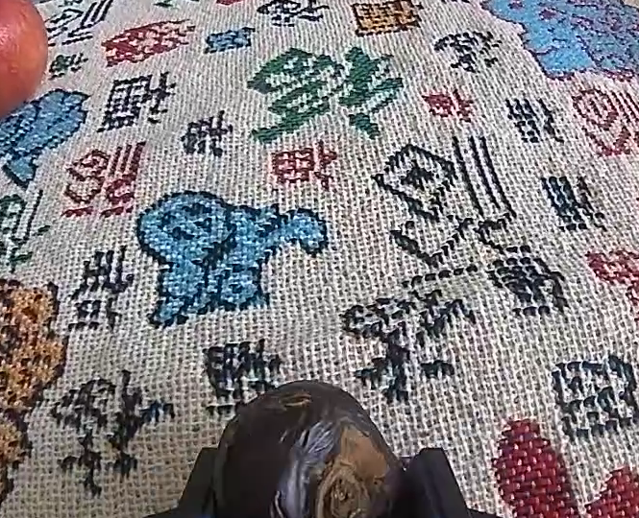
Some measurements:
Q1. The point at <528, 145>: how much farther than the point at <565, 409>? Measure in cm.
A1. Around 6.2 centimeters

Q2. Okay, the point at <397, 441> versus the point at <492, 236>: which one's closer to the camera?
A2. The point at <397, 441>

Q3. From this vantage point, how far off is the point at <570, 325>? Measure in cm.
A3. Around 14.6 centimeters

Q4. Depth estimate for the point at <231, 64>, please. Measure in cm.
A4. Around 24.4 centimeters

Q5. is the camera less than 7 centimeters away from the point at <89, 349>
A5. No

